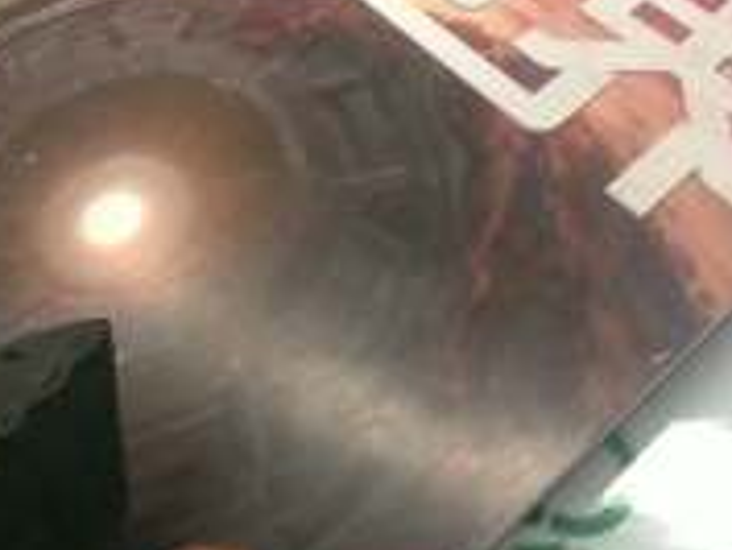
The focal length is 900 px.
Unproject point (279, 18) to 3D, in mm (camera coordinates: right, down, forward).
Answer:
(-13, -39, 139)

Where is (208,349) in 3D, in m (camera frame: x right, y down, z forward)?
(-0.017, 0.008, 0.101)

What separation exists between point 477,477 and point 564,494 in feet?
0.044

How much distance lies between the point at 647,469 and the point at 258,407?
48mm

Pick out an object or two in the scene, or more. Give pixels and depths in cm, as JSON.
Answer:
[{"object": "cover", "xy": [229, 188], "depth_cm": 12.2}]

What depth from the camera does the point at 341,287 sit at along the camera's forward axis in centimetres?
11.5

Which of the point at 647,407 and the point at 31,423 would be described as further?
the point at 647,407

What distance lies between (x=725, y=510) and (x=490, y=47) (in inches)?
2.78

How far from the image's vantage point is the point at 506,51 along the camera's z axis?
0.129 metres

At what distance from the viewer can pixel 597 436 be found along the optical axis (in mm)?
103

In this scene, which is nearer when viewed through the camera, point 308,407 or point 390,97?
point 308,407

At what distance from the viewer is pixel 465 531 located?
0.326 feet

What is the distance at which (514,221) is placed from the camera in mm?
116

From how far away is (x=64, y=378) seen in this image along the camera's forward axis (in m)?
0.078

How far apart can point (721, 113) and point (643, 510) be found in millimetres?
53

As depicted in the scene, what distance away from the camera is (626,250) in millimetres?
112

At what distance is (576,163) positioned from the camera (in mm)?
118

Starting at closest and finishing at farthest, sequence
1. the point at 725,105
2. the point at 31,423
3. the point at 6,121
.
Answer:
the point at 31,423
the point at 725,105
the point at 6,121
